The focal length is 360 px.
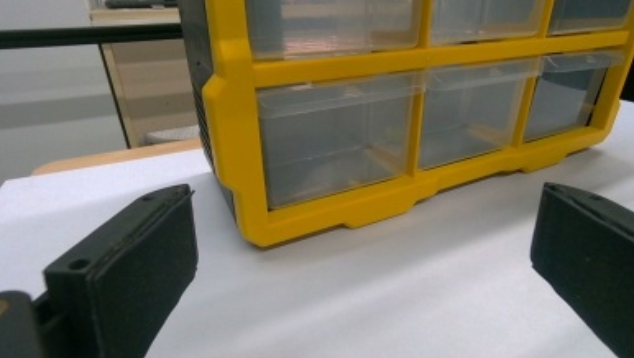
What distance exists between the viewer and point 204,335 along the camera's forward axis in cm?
18.2

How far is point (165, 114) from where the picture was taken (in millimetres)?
1318

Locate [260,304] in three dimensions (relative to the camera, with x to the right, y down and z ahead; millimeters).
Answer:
(-31, 70, 199)

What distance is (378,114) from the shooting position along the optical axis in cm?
24.5

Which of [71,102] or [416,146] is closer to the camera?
[416,146]

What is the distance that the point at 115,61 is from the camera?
3.877 ft

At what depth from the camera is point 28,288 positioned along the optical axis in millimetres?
215

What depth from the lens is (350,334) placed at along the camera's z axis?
0.181m

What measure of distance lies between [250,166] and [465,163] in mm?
191

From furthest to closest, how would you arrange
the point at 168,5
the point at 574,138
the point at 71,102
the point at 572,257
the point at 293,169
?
the point at 168,5 → the point at 71,102 → the point at 574,138 → the point at 293,169 → the point at 572,257

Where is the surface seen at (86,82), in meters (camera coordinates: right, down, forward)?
(-0.752, -0.314, 1.167)

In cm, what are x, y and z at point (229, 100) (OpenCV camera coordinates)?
(-4.5, -4.0, 18.3)

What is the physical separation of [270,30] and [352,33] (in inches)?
2.06

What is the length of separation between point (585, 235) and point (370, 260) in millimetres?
160

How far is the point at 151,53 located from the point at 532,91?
4.077ft

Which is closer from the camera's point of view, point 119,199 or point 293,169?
point 293,169

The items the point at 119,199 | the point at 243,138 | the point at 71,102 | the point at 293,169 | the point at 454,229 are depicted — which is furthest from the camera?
the point at 71,102

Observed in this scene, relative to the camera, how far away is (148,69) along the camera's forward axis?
4.059 ft

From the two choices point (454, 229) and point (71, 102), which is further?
point (71, 102)

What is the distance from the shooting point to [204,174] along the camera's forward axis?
1.130 ft

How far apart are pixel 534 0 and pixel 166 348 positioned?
1.105 feet

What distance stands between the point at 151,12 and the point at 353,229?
4.091 ft

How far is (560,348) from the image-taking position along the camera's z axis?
16.9 centimetres
